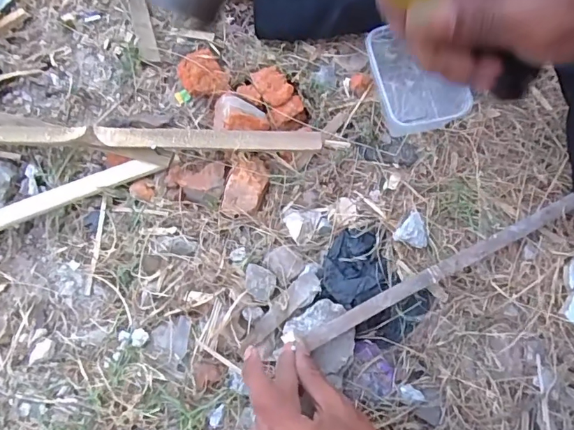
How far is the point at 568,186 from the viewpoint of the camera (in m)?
0.442

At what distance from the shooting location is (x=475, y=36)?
211mm

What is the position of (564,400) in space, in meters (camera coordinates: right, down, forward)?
(0.237, 0.158, 0.396)

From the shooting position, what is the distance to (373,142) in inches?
18.00

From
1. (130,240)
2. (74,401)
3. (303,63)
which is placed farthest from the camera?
(303,63)

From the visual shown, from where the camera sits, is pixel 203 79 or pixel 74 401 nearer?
pixel 74 401

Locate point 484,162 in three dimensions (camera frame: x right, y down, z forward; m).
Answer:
(0.192, -0.051, 0.452)

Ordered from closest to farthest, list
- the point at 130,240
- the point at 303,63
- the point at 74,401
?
the point at 74,401, the point at 130,240, the point at 303,63

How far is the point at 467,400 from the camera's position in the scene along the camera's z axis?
404 mm

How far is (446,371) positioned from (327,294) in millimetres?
125

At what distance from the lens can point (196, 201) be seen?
1.492 ft

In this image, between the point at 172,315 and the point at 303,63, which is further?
the point at 303,63

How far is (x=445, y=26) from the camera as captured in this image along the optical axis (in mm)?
205

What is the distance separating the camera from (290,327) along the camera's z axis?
40.3cm

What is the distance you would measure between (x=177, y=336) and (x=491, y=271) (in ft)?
0.948

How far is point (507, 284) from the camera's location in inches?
16.43

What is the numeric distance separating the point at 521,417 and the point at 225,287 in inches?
10.93

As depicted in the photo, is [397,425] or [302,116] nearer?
[397,425]

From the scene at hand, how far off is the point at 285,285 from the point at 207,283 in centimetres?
7.2

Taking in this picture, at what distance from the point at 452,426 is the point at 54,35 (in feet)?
1.934

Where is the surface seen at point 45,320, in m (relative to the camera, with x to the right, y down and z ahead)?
(-0.223, 0.097, 0.427)

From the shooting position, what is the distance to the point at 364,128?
46.3 centimetres

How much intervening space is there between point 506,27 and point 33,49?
52.7 cm
